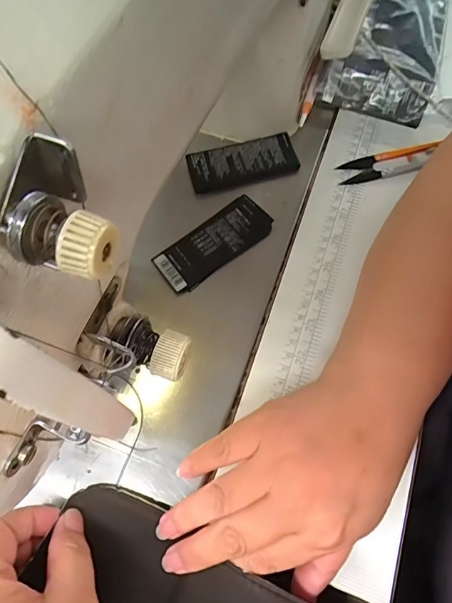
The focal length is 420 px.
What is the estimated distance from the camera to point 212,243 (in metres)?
0.329

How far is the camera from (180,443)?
277 millimetres

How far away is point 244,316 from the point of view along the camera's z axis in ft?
1.026

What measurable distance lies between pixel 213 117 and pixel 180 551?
32.0 centimetres

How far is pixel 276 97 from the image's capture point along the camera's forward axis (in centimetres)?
32.8

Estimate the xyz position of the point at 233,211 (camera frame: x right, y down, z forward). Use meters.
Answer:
(0.006, -0.073, 0.340)

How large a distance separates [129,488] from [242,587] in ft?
0.288

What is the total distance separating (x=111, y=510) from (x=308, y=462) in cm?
12.9

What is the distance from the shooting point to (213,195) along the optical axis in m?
0.350

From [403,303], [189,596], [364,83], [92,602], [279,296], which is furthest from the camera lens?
[364,83]

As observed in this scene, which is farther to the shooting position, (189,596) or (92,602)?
(189,596)

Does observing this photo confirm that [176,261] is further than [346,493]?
Yes

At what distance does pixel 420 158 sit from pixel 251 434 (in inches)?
10.62

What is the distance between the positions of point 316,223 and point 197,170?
0.109m

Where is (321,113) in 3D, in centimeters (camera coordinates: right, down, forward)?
(8.7, -17.1, 38.4)

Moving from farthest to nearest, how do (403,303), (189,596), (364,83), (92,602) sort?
(364,83) → (403,303) → (189,596) → (92,602)

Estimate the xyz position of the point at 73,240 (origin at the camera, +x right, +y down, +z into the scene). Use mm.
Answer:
(-33, -13, 90)

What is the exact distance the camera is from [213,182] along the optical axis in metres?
0.348

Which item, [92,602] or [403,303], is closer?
[92,602]

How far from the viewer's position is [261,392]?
29.0cm

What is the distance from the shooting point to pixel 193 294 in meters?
0.316

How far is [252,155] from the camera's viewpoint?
1.169 ft

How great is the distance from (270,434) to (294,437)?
0.49 inches
